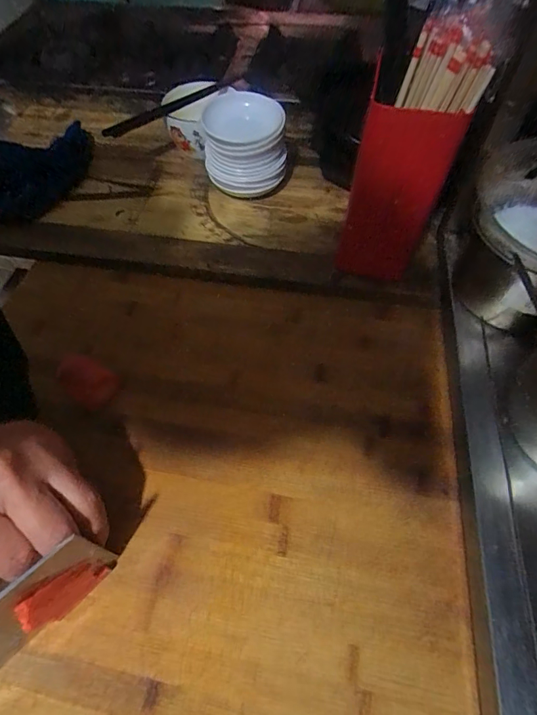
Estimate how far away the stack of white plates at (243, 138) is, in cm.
47.2
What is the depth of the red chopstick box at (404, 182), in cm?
36.2
